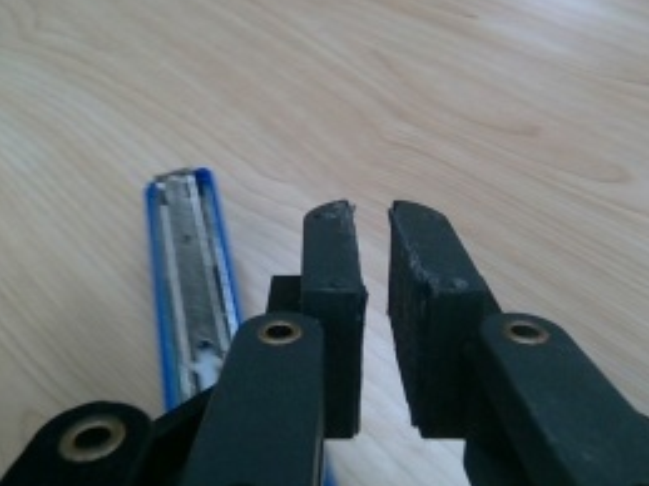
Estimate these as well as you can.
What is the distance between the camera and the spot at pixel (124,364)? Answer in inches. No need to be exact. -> 8 in
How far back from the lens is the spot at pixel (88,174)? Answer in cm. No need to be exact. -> 26 cm
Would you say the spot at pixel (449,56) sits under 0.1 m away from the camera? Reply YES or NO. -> NO
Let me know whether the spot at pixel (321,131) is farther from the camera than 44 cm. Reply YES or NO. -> NO
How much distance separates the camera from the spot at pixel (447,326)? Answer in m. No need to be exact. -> 0.07 m
